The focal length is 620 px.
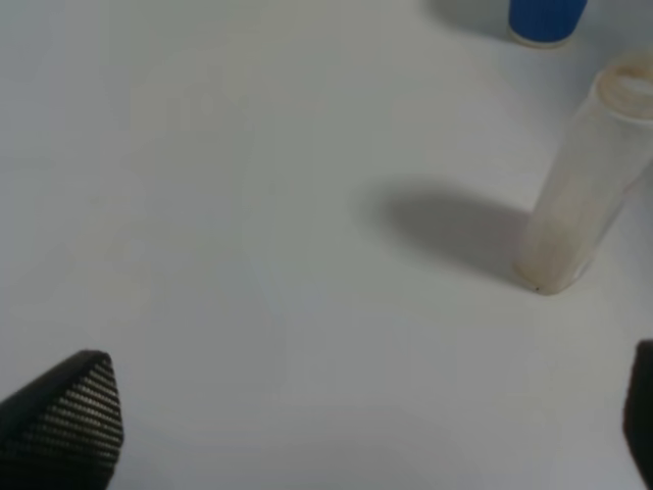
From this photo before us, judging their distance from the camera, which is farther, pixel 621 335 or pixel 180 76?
pixel 180 76

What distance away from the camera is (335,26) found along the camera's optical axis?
22.35 inches

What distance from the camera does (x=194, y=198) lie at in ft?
1.440

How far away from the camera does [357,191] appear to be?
1.438ft

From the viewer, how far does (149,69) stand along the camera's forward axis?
535 mm

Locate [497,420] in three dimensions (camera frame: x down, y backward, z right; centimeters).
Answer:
(9.4, -32.9, 9.1)

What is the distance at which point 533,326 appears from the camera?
0.366 metres

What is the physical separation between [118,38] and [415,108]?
28.0cm

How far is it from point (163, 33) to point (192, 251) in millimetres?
260

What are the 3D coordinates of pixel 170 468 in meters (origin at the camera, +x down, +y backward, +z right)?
(0.115, -0.317, -0.078)

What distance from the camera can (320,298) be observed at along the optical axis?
381 mm

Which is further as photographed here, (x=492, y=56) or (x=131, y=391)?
(x=492, y=56)

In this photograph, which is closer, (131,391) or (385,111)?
(131,391)

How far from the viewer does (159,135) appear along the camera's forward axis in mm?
482

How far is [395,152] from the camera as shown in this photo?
462 millimetres

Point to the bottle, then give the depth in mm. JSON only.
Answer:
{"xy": [582, 203], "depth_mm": 322}

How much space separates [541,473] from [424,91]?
30.8cm

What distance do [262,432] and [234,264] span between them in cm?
11.4
